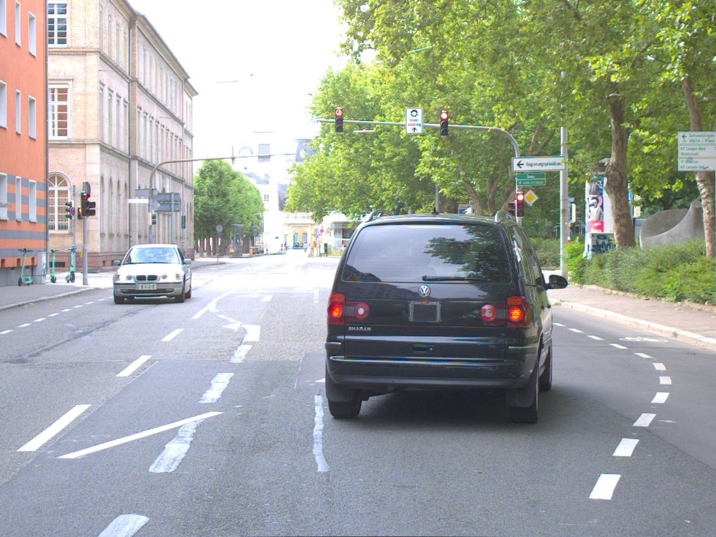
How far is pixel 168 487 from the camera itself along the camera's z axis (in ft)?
31.5

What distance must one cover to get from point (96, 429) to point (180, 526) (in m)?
4.29

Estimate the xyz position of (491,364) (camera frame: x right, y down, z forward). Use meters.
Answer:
(1.03, 0.73, 11.81)

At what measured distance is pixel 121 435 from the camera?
39.3ft

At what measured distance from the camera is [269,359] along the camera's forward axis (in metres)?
19.3

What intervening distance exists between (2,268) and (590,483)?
36.7m

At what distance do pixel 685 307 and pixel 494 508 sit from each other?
2445 centimetres

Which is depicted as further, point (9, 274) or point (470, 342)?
point (9, 274)

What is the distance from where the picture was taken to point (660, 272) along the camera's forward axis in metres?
36.2

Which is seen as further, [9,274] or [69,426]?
[9,274]

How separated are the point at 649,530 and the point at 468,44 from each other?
132 ft

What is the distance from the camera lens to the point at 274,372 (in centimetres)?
1752

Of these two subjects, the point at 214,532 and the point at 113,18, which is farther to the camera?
the point at 113,18

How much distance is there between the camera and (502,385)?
11.8m

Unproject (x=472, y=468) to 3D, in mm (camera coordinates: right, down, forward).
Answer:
(772, 1340, 10325)

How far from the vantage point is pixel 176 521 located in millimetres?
8388

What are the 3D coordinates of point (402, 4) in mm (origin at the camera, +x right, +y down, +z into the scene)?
(1121, -6706, 39154)

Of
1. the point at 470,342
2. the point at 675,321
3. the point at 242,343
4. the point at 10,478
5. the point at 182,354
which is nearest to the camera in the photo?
the point at 10,478

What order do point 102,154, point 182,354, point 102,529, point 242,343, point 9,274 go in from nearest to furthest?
point 102,529, point 182,354, point 242,343, point 9,274, point 102,154

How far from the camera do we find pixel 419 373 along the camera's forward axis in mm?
11834

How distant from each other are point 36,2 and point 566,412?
3845 centimetres

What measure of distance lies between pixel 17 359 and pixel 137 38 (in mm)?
60564

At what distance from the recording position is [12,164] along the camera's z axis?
45.4 metres
